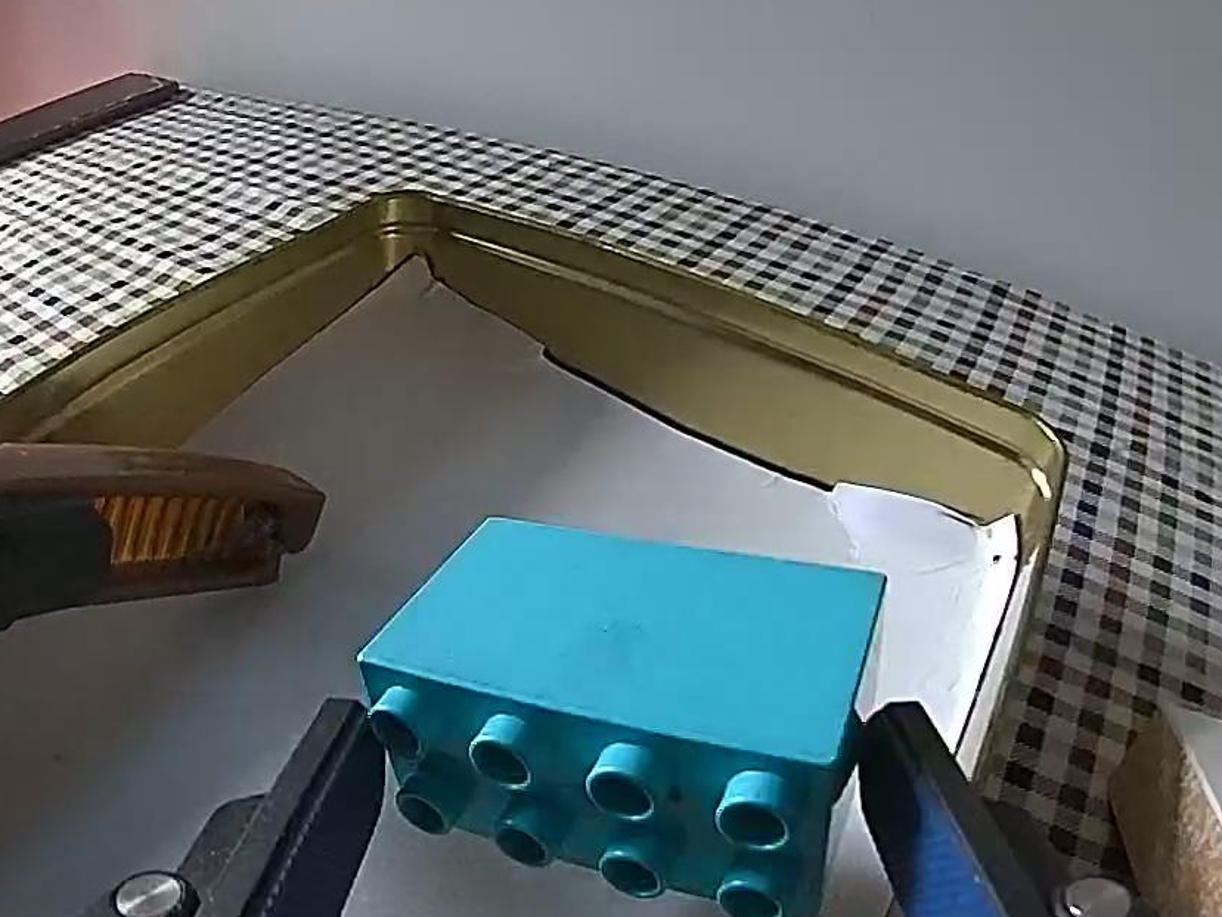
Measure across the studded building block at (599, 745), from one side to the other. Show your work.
Real span ≈ 4.4 cm
Edges: (578, 862), (636, 541)
Span in the image = √((636 - 578)² + (862 - 541)²) = 326 px
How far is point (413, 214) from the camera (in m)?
0.249
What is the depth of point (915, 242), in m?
0.386
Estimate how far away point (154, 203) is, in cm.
36.0
